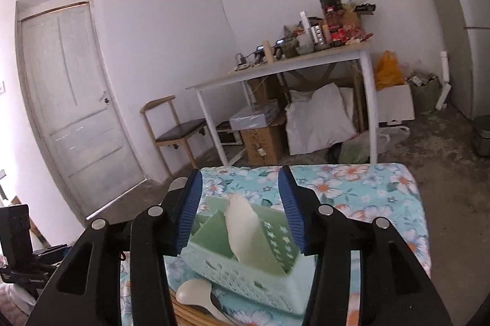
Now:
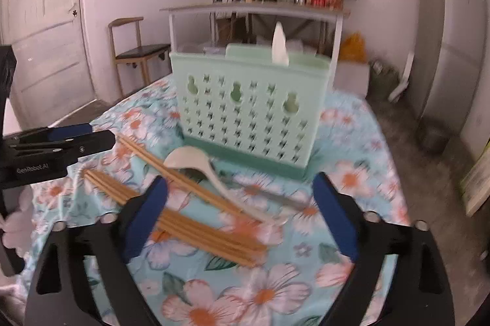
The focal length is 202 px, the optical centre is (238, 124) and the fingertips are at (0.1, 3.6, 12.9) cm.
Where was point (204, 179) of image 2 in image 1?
[208, 313]
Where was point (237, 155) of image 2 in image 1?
[237, 294]
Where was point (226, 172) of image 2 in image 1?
[227, 309]
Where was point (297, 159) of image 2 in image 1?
[290, 309]
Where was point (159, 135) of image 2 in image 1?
[171, 267]
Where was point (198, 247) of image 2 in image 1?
out of view
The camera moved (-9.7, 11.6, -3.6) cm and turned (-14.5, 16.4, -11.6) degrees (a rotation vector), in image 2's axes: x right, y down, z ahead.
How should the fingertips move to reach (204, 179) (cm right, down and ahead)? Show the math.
In image 1: (208, 313)
Lens distortion: too large to triangulate
Depth by eye ~ 23.5 cm
Right of the camera ~ -4.1 cm
Down from the camera ~ 6.7 cm
Offset = (right, down, depth) - fingertips = (-4.1, 6.7, 23.5) - (0.1, 3.6, 12.9) = (-4.2, 3.1, 10.6) cm
Between the fingers? no
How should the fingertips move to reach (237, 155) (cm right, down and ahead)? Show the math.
In image 1: (237, 294)
Lens distortion: too large to triangulate
Depth by eye ~ 25.7 cm
Right of the camera = (x - centre x) * depth / focal length = (237 - 238) * 25.7 / 202 = -0.1 cm
Down from the camera = (y - centre y) * depth / focal length = (155 - 124) * 25.7 / 202 = 3.9 cm
Offset = (right, down, depth) - fingertips = (-0.1, 3.9, 25.7) - (0.1, 3.6, 12.9) = (-0.2, 0.3, 12.8) cm
Between the fingers? no
